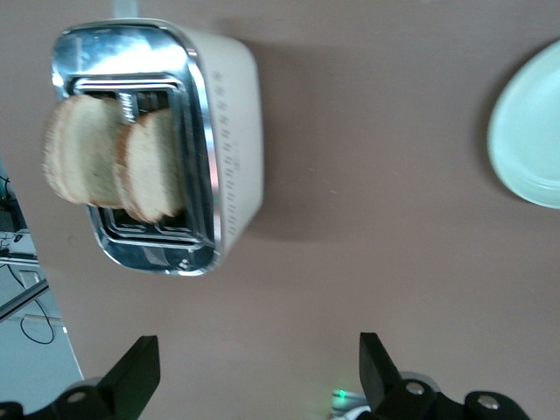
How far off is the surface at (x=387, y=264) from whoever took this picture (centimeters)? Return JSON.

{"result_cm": 51.9}

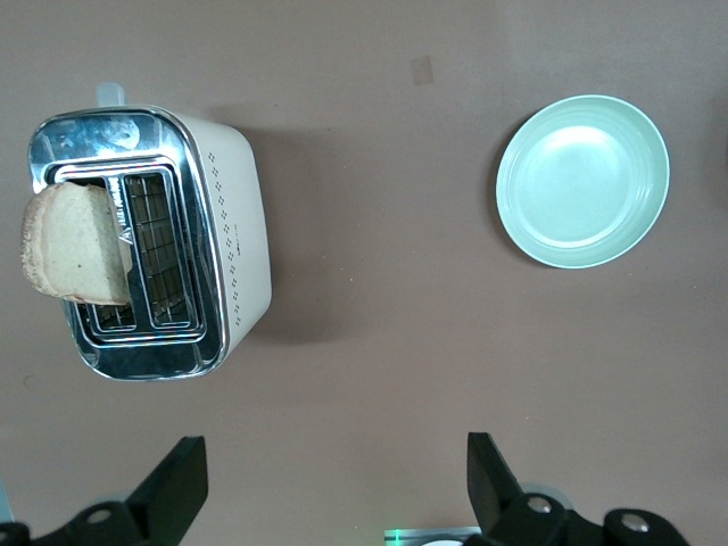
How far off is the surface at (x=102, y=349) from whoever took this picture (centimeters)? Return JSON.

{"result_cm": 41.5}

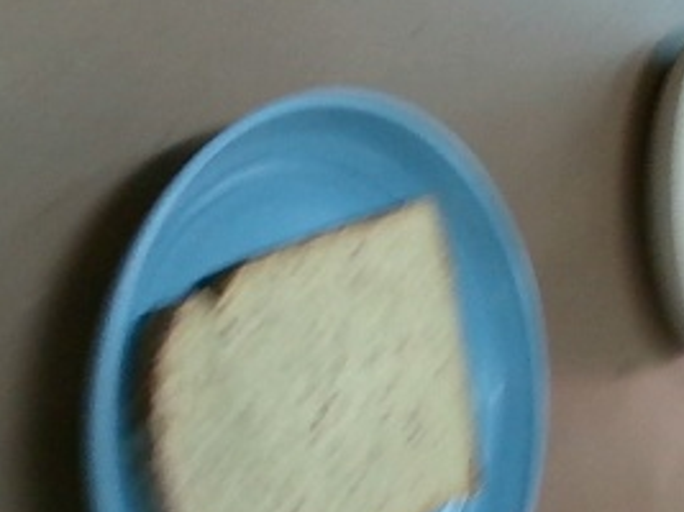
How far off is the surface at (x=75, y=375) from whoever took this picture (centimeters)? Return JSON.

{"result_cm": 26.9}

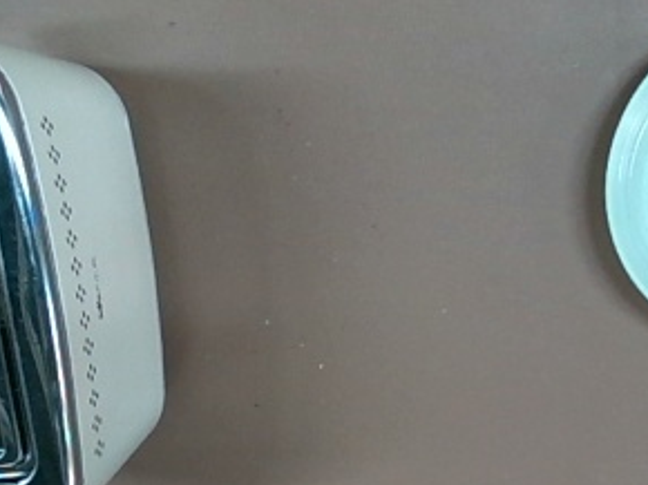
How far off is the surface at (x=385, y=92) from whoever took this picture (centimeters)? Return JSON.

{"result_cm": 55.0}

